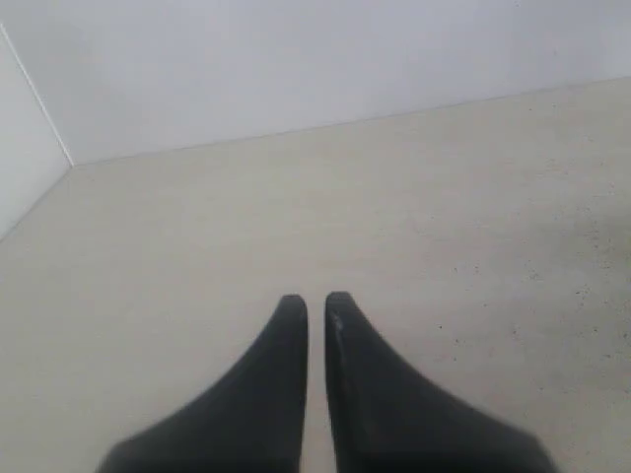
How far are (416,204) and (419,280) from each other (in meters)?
0.109

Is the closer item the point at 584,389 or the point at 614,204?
the point at 584,389

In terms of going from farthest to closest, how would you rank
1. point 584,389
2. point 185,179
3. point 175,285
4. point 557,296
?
1. point 185,179
2. point 175,285
3. point 557,296
4. point 584,389

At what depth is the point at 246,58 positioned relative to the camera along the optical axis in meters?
0.580

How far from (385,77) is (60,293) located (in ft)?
1.398

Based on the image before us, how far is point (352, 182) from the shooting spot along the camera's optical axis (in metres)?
0.521

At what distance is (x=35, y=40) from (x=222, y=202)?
0.954ft

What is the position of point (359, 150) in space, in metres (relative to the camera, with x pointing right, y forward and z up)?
(0.055, 0.583, 0.077)

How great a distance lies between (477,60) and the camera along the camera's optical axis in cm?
58.7

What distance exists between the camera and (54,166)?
0.627 meters

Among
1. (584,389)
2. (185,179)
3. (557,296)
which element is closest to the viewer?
(584,389)

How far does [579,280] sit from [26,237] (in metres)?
0.527

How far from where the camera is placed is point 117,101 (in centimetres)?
61.2

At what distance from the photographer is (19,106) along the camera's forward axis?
1.857 feet

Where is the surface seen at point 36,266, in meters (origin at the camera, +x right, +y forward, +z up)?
(-0.267, 0.473, -0.050)

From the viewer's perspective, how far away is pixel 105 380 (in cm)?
34.1

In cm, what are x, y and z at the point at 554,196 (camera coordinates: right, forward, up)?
(21.9, 44.4, 1.6)

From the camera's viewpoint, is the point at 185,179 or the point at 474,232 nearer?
the point at 474,232

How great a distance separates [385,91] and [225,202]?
250mm

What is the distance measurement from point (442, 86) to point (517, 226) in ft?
0.840

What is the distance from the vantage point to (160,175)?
0.600m

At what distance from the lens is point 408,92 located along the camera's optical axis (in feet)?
2.007

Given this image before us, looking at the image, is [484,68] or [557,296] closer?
[557,296]
